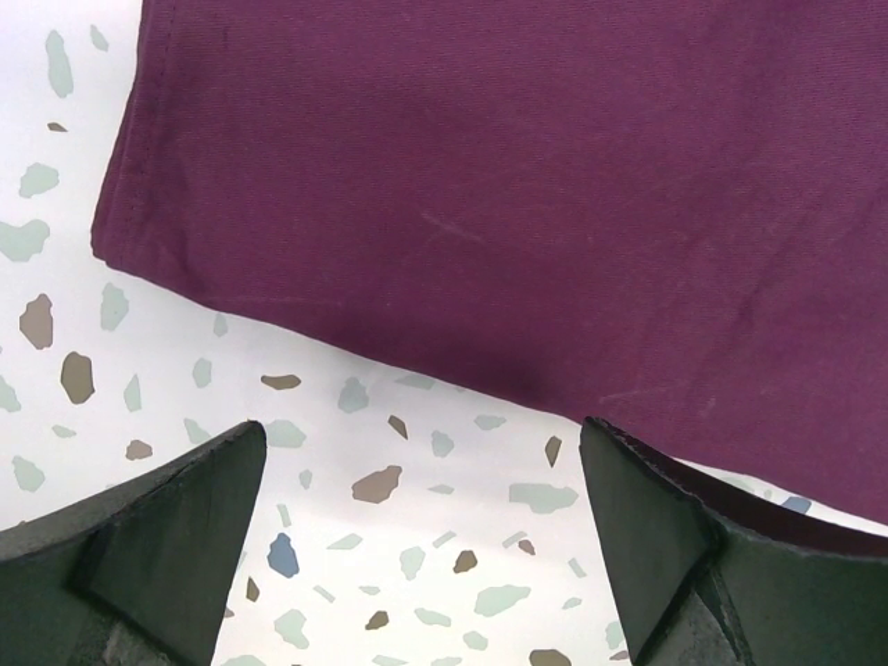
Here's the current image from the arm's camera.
measured fingertip distance to the purple cloth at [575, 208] (centimetres):
8
